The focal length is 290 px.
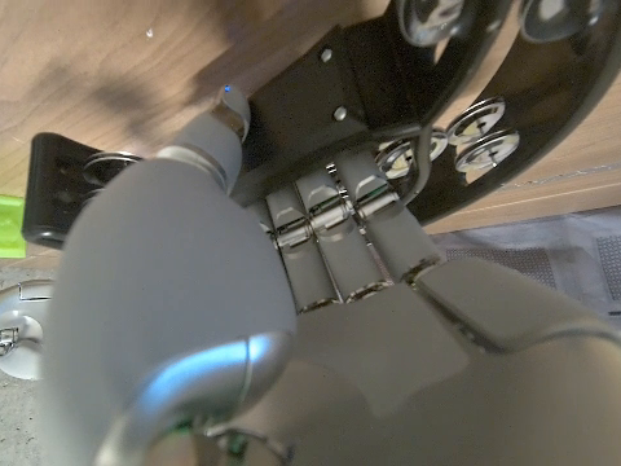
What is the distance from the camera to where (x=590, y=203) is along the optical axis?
20.86 inches

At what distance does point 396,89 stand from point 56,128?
21.7 cm

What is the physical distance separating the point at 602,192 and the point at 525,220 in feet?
0.535

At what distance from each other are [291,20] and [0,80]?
15.7 centimetres

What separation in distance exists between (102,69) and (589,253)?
0.758 m

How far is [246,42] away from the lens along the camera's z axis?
0.139 meters

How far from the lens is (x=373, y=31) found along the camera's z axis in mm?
105

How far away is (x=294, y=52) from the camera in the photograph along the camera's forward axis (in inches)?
5.82

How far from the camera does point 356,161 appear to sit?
10.6 cm

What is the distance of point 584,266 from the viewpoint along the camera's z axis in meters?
0.574

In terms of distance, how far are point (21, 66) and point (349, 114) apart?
0.547ft

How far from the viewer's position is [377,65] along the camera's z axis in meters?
0.104

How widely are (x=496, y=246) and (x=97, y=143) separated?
0.692 m

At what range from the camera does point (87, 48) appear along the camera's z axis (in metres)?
0.129

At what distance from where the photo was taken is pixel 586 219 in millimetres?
585

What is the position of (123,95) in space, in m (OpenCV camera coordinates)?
(-0.110, -0.074, 0.160)

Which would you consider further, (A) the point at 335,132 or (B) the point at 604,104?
(B) the point at 604,104

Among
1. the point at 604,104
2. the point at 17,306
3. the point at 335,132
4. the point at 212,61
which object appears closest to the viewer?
the point at 335,132

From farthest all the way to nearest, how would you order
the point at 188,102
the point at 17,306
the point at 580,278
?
the point at 580,278 > the point at 17,306 > the point at 188,102

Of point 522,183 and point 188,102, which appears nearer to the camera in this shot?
point 188,102

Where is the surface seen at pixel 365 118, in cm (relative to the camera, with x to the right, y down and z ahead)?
(1.8, -3.6, 10.2)

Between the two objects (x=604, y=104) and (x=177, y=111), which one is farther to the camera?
(x=604, y=104)

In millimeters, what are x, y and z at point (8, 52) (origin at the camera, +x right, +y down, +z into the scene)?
(-144, -79, 124)
